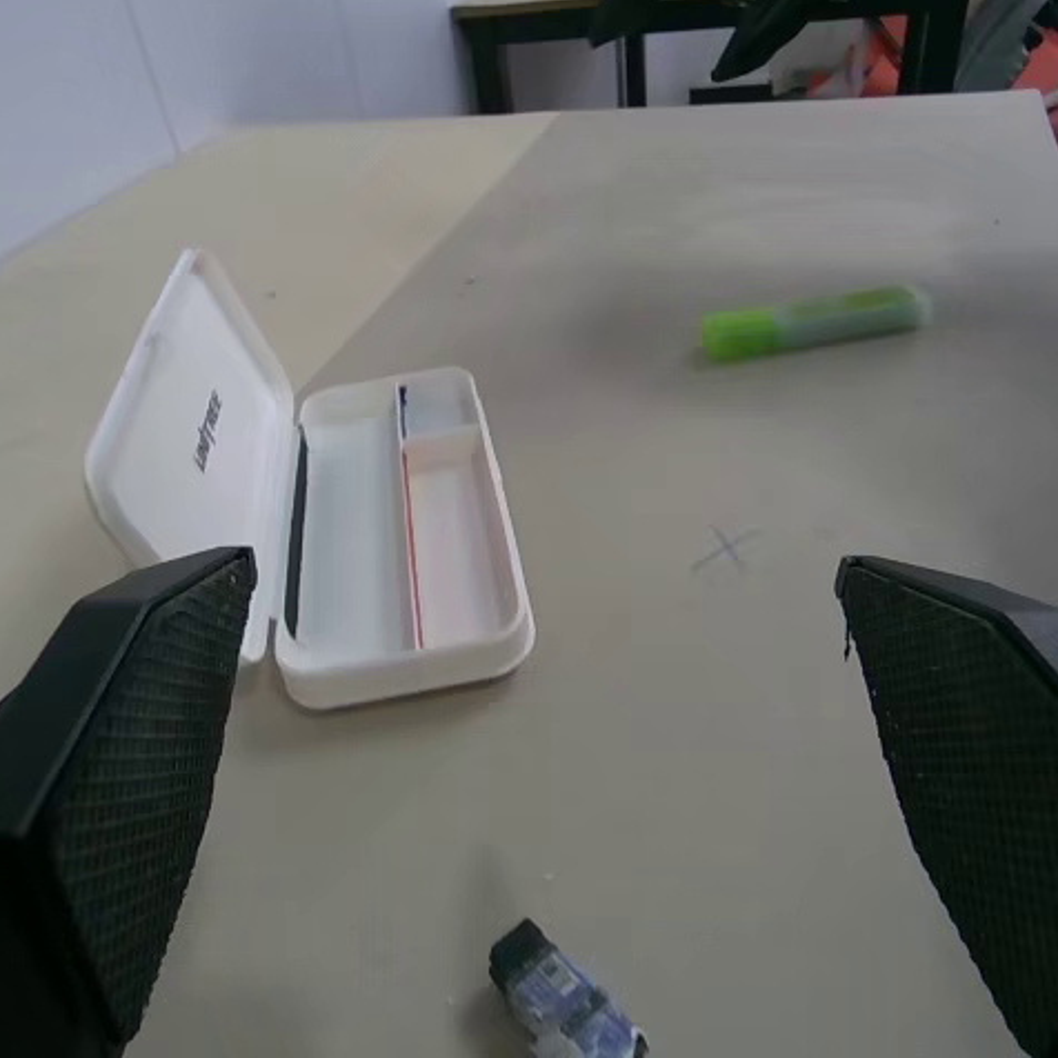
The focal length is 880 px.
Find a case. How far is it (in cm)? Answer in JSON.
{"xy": [367, 507], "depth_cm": 34.6}
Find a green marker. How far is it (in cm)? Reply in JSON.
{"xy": [739, 334], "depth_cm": 40.6}
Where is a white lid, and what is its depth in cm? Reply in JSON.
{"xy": [190, 456], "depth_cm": 27.8}
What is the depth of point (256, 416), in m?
0.35
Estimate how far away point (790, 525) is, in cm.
30.4
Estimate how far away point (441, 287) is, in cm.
53.6
